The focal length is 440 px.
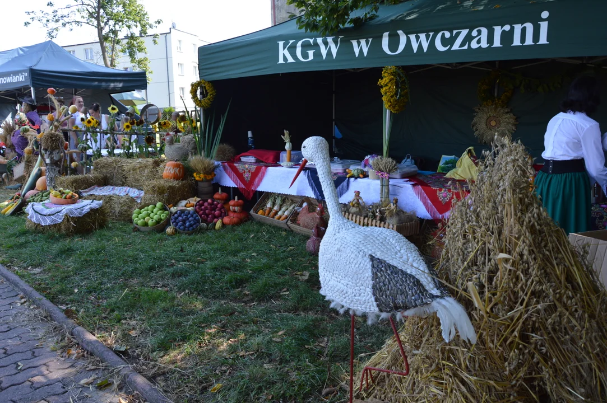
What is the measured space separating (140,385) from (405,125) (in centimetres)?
677

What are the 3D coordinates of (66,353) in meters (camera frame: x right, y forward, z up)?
(-1.74, 3.20, -1.11)

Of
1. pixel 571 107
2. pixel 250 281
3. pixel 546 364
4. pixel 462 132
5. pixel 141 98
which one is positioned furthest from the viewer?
pixel 141 98

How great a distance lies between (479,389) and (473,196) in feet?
2.37

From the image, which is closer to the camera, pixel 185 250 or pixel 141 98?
pixel 185 250

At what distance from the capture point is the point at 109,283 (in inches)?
173

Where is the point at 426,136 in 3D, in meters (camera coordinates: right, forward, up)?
(2.24, 7.96, 1.18)

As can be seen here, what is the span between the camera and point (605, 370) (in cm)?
159

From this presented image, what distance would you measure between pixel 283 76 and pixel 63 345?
6037 mm

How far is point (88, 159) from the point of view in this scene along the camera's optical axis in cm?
951

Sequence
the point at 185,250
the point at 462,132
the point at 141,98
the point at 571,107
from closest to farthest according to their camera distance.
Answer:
the point at 571,107 → the point at 185,250 → the point at 462,132 → the point at 141,98

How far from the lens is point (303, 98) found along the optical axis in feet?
28.1

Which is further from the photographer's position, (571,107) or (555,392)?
(571,107)

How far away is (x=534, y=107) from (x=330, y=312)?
16.7ft

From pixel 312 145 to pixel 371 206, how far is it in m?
2.77

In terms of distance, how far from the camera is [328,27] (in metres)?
4.86

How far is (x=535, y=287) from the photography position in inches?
60.1

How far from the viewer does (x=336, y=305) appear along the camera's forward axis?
6.77 feet

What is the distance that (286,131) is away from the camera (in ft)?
20.4

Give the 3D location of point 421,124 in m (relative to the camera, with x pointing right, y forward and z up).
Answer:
(2.16, 8.00, 1.41)

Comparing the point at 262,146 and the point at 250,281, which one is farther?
the point at 262,146

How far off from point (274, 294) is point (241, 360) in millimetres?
1101

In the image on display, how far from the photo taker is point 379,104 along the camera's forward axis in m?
8.42
